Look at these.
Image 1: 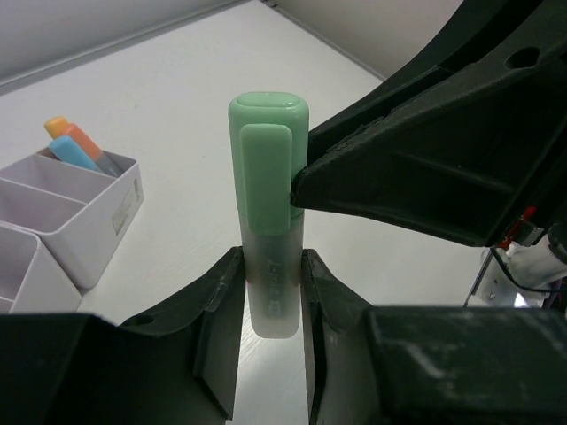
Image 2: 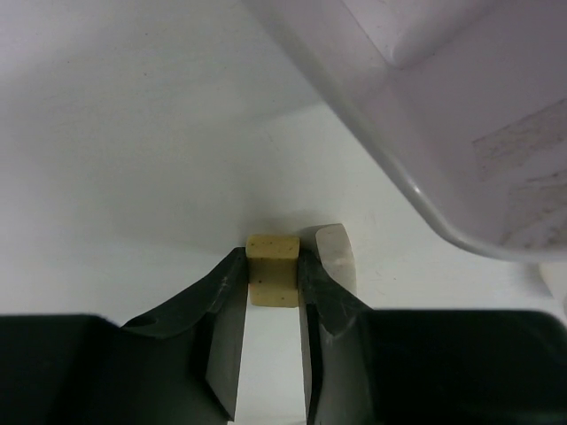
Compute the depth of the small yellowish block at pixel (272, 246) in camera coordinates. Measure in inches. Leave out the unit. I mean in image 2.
5.5
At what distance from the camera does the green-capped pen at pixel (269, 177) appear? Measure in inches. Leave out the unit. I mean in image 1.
4.1
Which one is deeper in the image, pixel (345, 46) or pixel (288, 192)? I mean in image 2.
pixel (288, 192)
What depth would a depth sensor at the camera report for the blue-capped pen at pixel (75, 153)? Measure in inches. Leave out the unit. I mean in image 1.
14.3
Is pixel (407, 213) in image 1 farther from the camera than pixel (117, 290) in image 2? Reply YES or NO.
NO
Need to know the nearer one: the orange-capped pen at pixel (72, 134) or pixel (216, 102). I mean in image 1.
orange-capped pen at pixel (72, 134)
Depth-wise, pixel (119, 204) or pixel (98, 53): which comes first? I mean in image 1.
pixel (119, 204)
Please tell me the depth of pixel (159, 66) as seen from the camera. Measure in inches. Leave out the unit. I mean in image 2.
4.2
